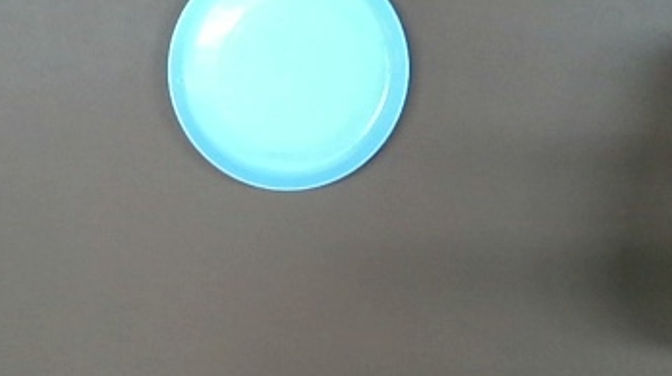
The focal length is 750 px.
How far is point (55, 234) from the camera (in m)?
0.62
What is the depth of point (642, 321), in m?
0.60
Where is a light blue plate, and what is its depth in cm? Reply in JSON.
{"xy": [290, 68], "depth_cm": 58.6}
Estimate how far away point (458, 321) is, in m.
0.61
